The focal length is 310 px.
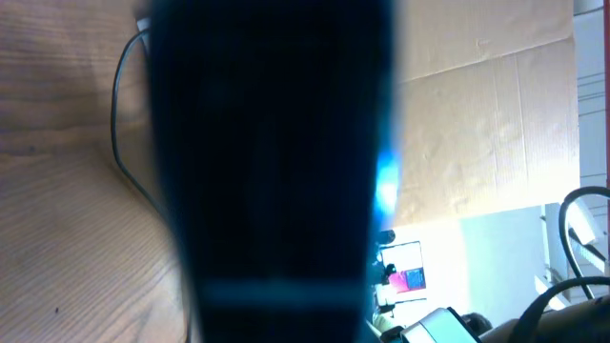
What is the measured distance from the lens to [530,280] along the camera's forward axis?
3.06 metres

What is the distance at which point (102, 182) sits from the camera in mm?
311

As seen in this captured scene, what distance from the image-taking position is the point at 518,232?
9.695ft

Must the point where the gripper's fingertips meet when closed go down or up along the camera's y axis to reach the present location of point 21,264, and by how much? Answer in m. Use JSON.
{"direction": "down", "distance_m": 0.034}

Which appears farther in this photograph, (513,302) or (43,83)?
(513,302)

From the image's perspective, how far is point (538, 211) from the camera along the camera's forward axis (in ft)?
9.49

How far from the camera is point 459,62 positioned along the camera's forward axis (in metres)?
0.77

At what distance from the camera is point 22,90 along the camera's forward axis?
25.4 centimetres

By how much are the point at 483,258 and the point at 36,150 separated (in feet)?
11.52

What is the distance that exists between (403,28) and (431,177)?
1.323 feet

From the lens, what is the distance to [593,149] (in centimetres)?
282.1

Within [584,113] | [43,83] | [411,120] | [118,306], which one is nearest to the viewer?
[43,83]

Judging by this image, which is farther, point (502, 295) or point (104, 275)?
point (502, 295)

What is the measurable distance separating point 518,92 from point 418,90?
239 mm

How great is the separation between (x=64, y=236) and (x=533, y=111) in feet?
3.12

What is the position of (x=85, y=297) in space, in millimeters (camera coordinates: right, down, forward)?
(-194, 109, 267)

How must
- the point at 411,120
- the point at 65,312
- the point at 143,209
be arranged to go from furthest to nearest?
the point at 411,120 → the point at 143,209 → the point at 65,312

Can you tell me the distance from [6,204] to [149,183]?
155 millimetres

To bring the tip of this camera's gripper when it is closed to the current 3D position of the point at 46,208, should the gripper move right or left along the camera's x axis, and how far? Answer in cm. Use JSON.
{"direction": "left", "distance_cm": 21.4}

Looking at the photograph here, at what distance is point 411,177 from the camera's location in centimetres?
87.9

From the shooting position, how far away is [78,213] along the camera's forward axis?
0.912ft

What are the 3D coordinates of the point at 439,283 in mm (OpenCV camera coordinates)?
(1336, 1127, 3117)

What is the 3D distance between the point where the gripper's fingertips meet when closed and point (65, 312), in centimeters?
26.1

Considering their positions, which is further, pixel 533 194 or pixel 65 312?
pixel 533 194

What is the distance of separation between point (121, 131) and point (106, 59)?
86mm

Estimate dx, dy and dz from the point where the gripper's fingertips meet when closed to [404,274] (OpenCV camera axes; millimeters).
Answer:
(842, 859, 2588)

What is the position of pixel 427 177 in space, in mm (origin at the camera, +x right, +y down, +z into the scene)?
(337, 16, 872)
